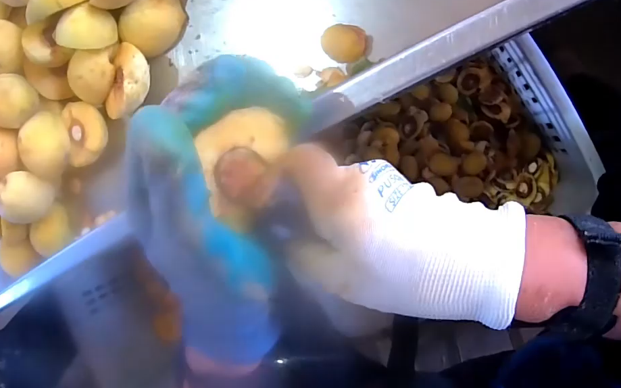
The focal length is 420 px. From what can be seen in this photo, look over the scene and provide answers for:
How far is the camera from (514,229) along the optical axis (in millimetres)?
173

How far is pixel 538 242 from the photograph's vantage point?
0.544 ft

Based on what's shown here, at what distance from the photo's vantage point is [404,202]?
182mm

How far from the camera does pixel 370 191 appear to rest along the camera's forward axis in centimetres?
18.2

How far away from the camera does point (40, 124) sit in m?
0.318

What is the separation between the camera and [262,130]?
0.653 feet

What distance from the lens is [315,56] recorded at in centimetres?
28.8

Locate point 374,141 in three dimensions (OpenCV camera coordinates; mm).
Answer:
(83, -68, 533)

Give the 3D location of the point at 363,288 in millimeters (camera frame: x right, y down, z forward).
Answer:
(23, 42, 181)

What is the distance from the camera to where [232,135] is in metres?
0.187

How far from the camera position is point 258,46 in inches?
11.78
